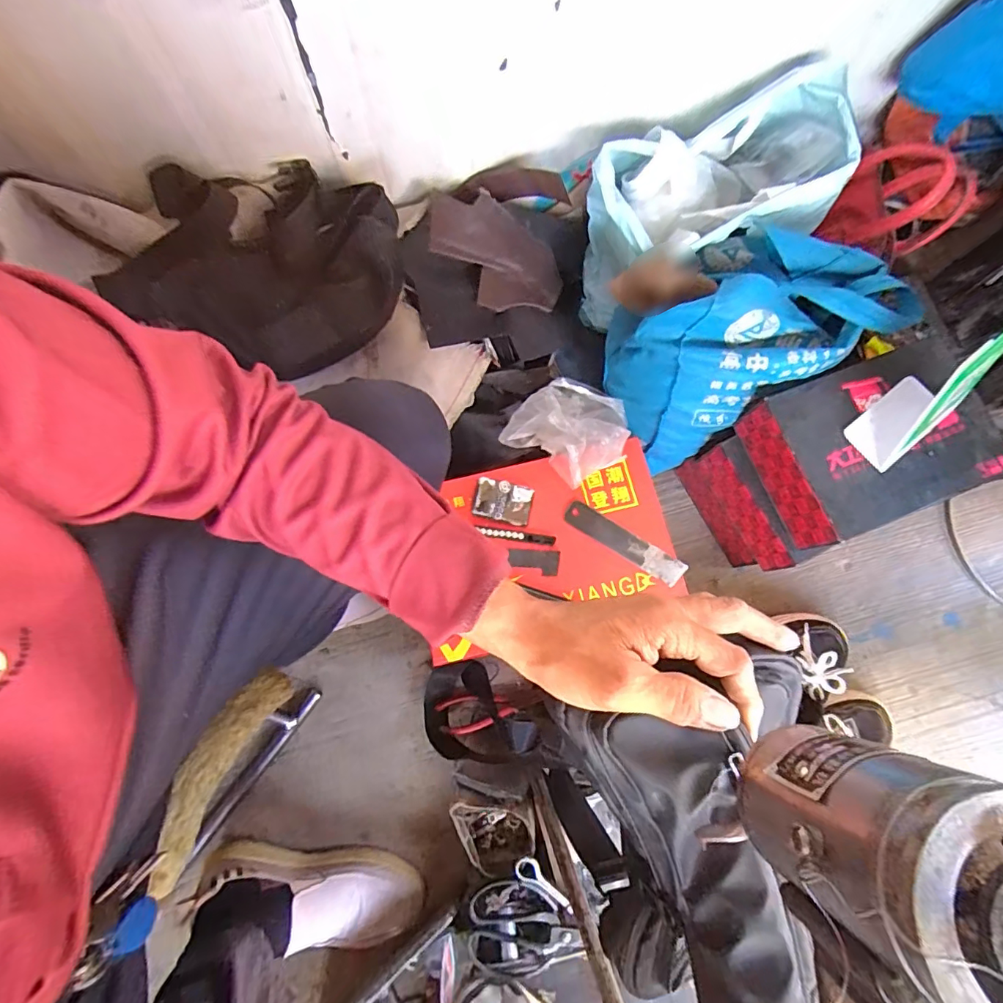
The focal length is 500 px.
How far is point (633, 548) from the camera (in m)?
0.595
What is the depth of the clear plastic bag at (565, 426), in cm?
60.0
